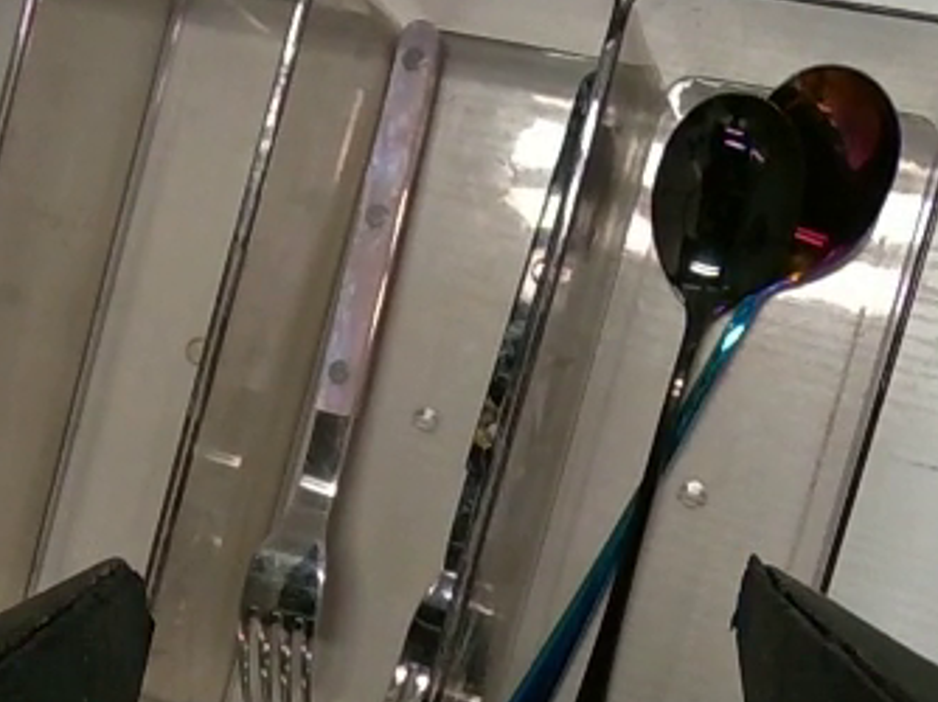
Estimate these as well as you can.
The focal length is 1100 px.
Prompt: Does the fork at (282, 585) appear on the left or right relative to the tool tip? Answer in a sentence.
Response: It's left for the fork at (282, 585).

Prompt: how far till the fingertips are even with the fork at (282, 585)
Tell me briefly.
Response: About 9.2 cm along the axis.

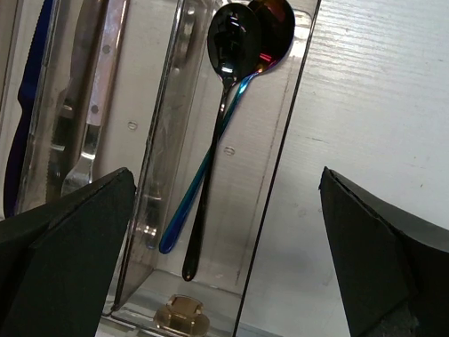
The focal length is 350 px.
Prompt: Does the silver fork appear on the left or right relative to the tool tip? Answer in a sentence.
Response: It's left for the silver fork.

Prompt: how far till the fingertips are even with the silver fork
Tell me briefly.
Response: About 6.5 cm along the axis.

